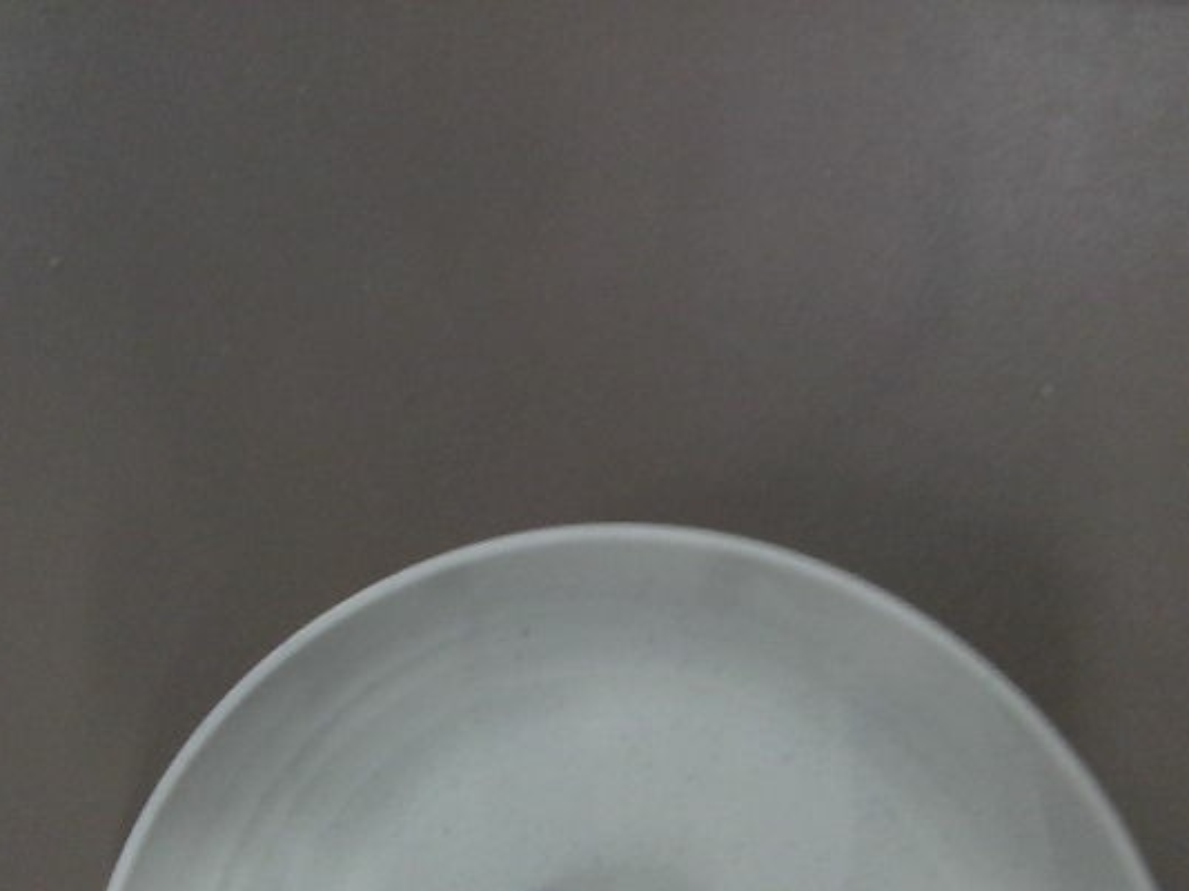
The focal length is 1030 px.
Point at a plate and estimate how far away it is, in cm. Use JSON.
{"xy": [824, 829], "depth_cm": 20.3}
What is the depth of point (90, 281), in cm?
24.5
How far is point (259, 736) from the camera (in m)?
0.199
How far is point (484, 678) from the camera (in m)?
0.208
